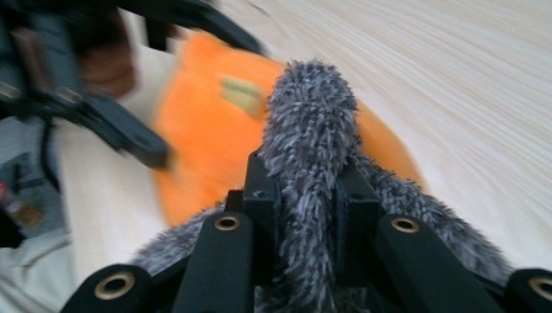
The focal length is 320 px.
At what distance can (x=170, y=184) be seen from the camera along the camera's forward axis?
0.430 feet

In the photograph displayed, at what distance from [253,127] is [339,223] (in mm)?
50

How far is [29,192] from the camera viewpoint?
1.189 m

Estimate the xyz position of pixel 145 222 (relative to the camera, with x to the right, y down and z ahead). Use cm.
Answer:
(-9.3, 4.7, 22.3)

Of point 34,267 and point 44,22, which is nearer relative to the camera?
point 44,22

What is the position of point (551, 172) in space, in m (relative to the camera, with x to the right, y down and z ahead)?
(0.172, 0.010, 0.202)

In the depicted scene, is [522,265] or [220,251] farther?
[522,265]

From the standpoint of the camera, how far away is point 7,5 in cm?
13.8

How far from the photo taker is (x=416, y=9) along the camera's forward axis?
335 mm

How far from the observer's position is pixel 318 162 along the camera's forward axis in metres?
0.082

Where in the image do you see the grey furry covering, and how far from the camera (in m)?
[310, 136], 0.084 m

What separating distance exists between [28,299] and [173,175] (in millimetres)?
275

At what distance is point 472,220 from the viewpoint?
191mm

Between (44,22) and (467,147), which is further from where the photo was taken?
(467,147)

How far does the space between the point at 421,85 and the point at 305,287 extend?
24.2 centimetres

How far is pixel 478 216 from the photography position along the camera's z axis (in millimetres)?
192

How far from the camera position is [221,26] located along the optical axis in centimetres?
16.5

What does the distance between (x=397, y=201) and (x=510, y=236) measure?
0.136m
